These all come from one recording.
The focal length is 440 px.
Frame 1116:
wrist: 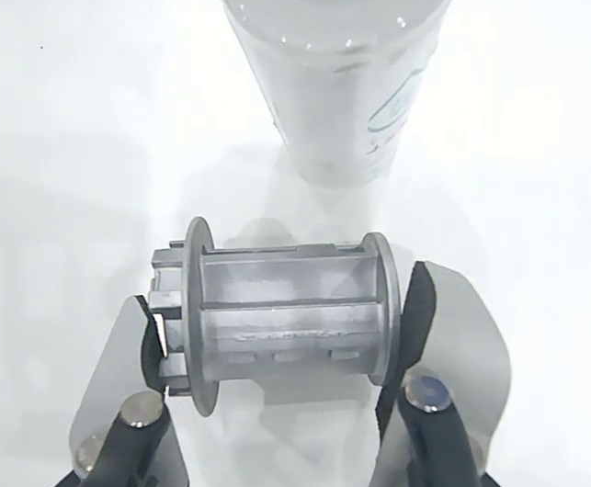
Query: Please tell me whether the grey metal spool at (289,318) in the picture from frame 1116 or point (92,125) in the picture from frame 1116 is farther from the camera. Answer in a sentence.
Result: Seen from the camera, of the grey metal spool at (289,318) in the picture from frame 1116 and point (92,125) in the picture from frame 1116 the further one is point (92,125) in the picture from frame 1116.
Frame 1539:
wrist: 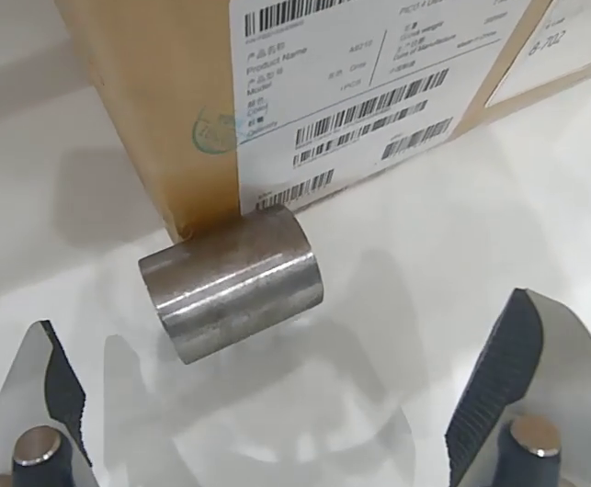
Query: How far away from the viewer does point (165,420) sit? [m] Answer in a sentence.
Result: Measured from the camera, point (165,420) is 0.155m away.
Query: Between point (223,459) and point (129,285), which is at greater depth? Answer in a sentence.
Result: As for point (223,459) and point (129,285), the farther away is point (129,285).
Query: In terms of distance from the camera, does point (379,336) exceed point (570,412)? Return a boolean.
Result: True
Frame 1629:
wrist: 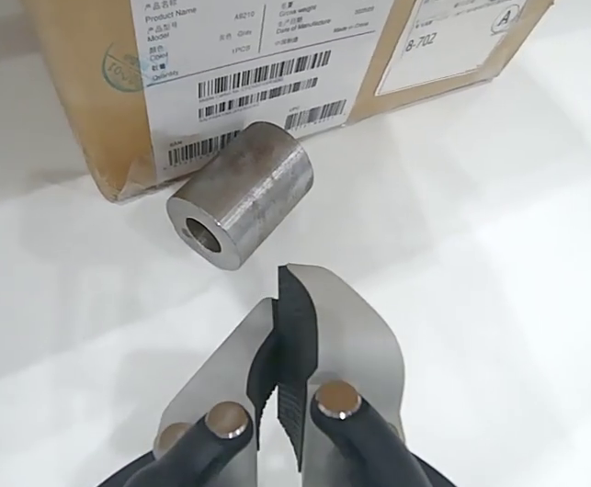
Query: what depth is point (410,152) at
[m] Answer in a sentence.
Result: In this image, the depth of point (410,152) is roughly 0.234m.
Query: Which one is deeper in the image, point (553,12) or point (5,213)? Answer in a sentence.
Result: Between point (5,213) and point (553,12), the one lying at greater depth is point (553,12).
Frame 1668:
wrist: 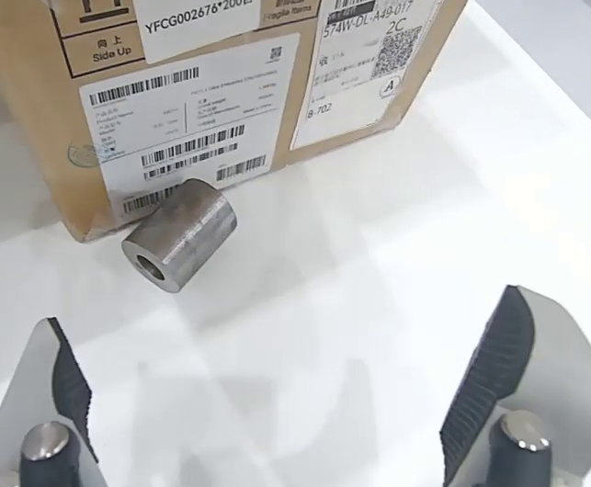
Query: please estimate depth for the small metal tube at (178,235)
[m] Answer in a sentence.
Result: Looking through the camera, the small metal tube at (178,235) is about 0.209m away.
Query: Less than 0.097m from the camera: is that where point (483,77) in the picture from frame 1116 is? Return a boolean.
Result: False
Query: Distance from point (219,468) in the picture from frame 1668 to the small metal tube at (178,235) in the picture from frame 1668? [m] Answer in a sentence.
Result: From the small metal tube at (178,235) in the picture from frame 1668 to point (219,468) in the picture from frame 1668 it is 0.110m.
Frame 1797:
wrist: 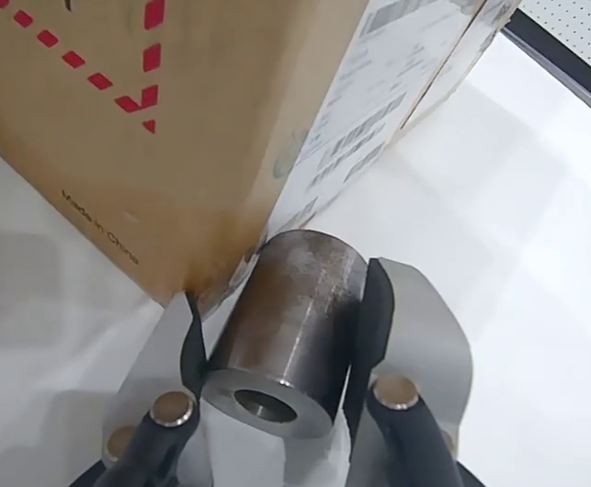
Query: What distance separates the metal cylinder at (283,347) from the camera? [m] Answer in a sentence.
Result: Measured from the camera, the metal cylinder at (283,347) is 0.103m away.
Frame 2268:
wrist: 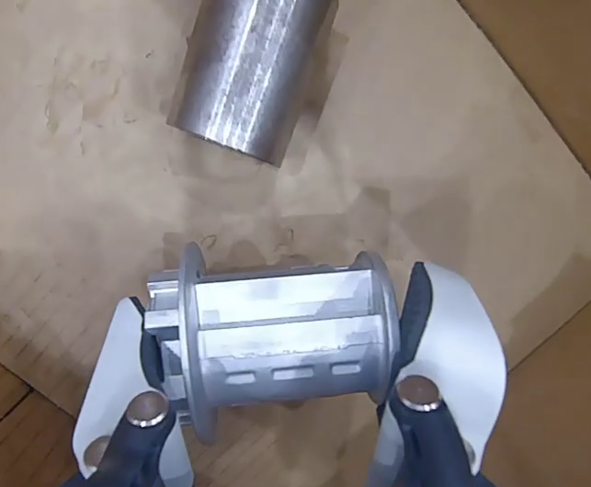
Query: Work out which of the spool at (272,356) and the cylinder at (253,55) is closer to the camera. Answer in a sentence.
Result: Between the spool at (272,356) and the cylinder at (253,55), the lens is nearest to the spool.
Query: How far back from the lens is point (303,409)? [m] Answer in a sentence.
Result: The distance between the lens and point (303,409) is 0.185m.
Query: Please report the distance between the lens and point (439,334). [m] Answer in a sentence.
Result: Point (439,334) sits 0.091m from the camera.
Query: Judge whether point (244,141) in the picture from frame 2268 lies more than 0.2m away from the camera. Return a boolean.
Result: False
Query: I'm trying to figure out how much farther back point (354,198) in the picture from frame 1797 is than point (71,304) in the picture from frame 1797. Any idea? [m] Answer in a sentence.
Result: The additional distance from the camera to point (354,198) in the picture from frame 1797, beyond point (71,304) in the picture from frame 1797, is 0.063m.
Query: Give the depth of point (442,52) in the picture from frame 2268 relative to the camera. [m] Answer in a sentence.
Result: Seen from the camera, point (442,52) in the picture from frame 2268 lies at a depth of 0.162m.
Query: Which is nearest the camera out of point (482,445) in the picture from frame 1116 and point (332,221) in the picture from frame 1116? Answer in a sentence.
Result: Between point (332,221) in the picture from frame 1116 and point (482,445) in the picture from frame 1116, the nearer to the camera turns out to be point (482,445) in the picture from frame 1116.
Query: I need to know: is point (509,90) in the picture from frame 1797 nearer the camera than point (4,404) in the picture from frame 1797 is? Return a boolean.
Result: False
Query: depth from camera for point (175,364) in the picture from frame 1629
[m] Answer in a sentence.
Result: The camera depth at point (175,364) in the picture from frame 1629 is 0.173m.
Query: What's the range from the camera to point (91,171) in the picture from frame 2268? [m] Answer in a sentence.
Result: From the look of it, point (91,171) in the picture from frame 2268 is 0.163m from the camera.
